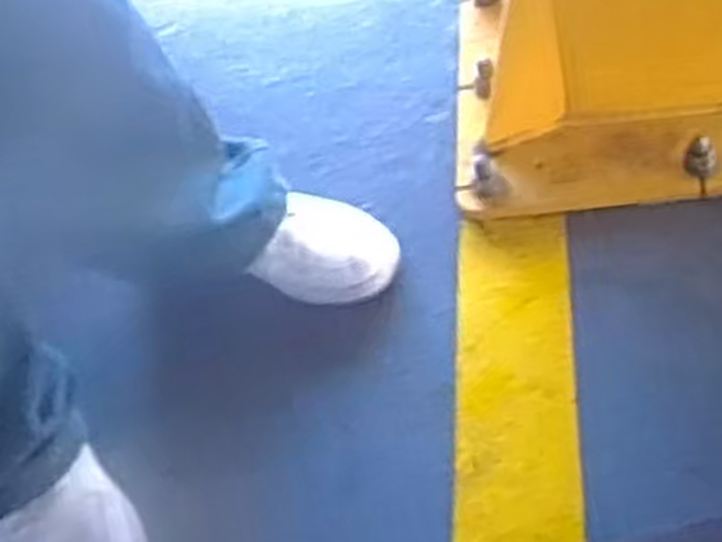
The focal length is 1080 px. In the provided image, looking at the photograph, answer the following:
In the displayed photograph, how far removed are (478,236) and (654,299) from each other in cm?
19.1

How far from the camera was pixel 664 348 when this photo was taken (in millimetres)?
905

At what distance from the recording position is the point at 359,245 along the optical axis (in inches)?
40.27

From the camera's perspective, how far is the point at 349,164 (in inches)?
44.12

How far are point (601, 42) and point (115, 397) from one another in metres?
0.531

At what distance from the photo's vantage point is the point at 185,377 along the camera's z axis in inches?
39.96

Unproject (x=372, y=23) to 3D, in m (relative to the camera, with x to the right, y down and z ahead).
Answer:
(0.017, -0.288, 1.270)

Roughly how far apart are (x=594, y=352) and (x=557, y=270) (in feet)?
0.335

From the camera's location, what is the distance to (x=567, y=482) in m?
0.874

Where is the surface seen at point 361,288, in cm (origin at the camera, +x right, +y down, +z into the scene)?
(0.6, 1.5, 101.6)

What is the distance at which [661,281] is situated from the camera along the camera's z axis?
0.940 m

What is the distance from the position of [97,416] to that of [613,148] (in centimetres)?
52.0

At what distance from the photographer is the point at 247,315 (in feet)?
3.353

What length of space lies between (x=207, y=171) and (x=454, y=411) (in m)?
0.290

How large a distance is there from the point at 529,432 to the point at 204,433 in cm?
28.8

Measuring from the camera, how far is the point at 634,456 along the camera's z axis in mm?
854

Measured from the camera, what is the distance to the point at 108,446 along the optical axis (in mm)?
996

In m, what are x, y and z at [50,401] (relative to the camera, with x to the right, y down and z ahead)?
(-0.230, 0.100, 0.935)
